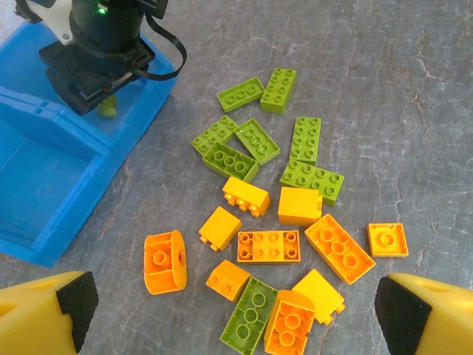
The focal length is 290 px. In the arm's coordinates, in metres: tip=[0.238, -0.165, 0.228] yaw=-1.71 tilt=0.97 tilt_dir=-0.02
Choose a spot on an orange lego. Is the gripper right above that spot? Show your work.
Orange lego: pixel (165, 249)
Spot straight below the gripper: (277, 319)
Offset right in the image ≈ -0.114 m
Offset up in the image ≈ 0.068 m
Image right, in the arm's axes = (cos(yaw), sin(yaw)) = (cos(-1.71), sin(-1.71)) = (-0.139, -0.990)
Image up, in the arm's axes = (-sin(yaw), cos(yaw)) = (0.990, -0.139)
Move = offset right × image right + offset up × image up = -0.114 × (-0.139, -0.990) + 0.068 × (0.990, -0.139) = (0.083, 0.103) m
Target = tip + move = (0.238, -0.165) + (0.083, 0.103) = (0.321, -0.062) m
Length of the move = √(0.083² + 0.103²) = 0.132 m
Lined up (within 0.02 m)? 0.132 ≥ 0.02, so no
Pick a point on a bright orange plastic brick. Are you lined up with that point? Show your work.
Bright orange plastic brick: pixel (344, 255)
Spot straight below the gripper: (277, 319)
Offset right in the image ≈ 0.067 m
Offset up in the image ≈ 0.056 m
Image right, in the arm's axes = (cos(yaw), sin(yaw)) = (cos(-1.71), sin(-1.71)) = (-0.139, -0.990)
Image up, in the arm's axes = (-sin(yaw), cos(yaw)) = (0.990, -0.139)
Move = offset right × image right + offset up × image up = 0.067 × (-0.139, -0.990) + 0.056 × (0.990, -0.139) = (0.046, -0.074) m
Target = tip + move = (0.238, -0.165) + (0.046, -0.074) = (0.284, -0.239) m
Length of the move = √(0.046² + (-0.074)²) = 0.087 m
Lined up (within 0.02 m)? 0.087 ≥ 0.02, so no
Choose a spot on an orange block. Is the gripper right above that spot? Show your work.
Orange block: pixel (229, 279)
Spot straight below the gripper: (277, 319)
Offset right in the image ≈ -0.044 m
Offset up in the image ≈ 0.036 m
Image right, in the arm's axes = (cos(yaw), sin(yaw)) = (cos(-1.71), sin(-1.71)) = (-0.139, -0.990)
Image up, in the arm's axes = (-sin(yaw), cos(yaw)) = (0.990, -0.139)
Move = offset right × image right + offset up × image up = -0.044 × (-0.139, -0.990) + 0.036 × (0.990, -0.139) = (0.042, 0.039) m
Target = tip + move = (0.238, -0.165) + (0.042, 0.039) = (0.280, -0.126) m
Length of the move = √(0.042² + 0.039²) = 0.057 m
Lined up (within 0.02 m)? 0.057 ≥ 0.02, so no
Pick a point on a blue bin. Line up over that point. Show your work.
Blue bin: pixel (61, 157)
Spot straight below the gripper: (277, 319)
Offset right in the image ≈ -0.314 m
Offset up in the image ≈ 0.230 m
Image right, in the arm's axes = (cos(yaw), sin(yaw)) = (cos(-1.71), sin(-1.71)) = (-0.139, -0.990)
Image up, in the arm's axes = (-sin(yaw), cos(yaw)) = (0.990, -0.139)
Move = offset right × image right + offset up × image up = -0.314 × (-0.139, -0.990) + 0.230 × (0.990, -0.139) = (0.271, 0.279) m
Target = tip + move = (0.238, -0.165) + (0.271, 0.279) = (0.509, 0.114) m
Length of the move = √(0.271² + 0.279²) = 0.389 m
Lined up already (within 0.02 m)? 0.389 ≥ 0.02, so no
